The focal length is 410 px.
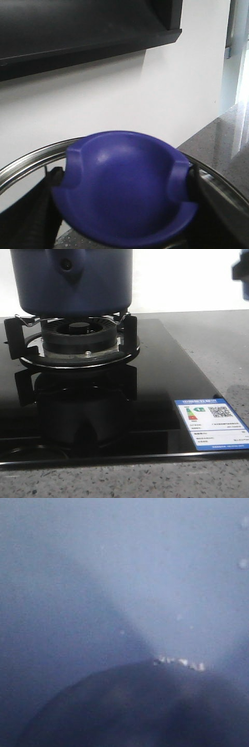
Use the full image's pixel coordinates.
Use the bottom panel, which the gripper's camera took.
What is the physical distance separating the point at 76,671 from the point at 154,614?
0.106 feet

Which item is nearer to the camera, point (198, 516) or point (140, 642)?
point (198, 516)

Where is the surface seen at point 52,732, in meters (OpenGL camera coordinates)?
(-0.022, -0.034, -0.128)

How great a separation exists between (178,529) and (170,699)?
0.06 metres

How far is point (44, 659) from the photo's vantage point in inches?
4.99

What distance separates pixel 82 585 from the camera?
127 mm

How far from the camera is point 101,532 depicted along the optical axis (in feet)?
0.41

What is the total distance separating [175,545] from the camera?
0.12 metres

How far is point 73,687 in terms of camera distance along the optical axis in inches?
5.43

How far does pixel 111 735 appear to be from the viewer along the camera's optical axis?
13.1cm

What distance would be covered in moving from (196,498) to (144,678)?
6.1 centimetres

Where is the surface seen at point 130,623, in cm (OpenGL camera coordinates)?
(0.2, 0.0, -13.6)

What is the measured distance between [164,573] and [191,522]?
0.02 metres

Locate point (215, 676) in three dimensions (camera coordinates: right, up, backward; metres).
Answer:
(0.030, -0.018, -0.134)

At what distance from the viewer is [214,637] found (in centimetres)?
13.2

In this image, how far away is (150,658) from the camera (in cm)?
14.3

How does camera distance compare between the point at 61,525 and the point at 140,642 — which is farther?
the point at 140,642

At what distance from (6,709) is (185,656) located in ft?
0.20

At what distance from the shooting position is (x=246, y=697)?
0.412ft

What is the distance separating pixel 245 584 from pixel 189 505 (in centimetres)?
2.8
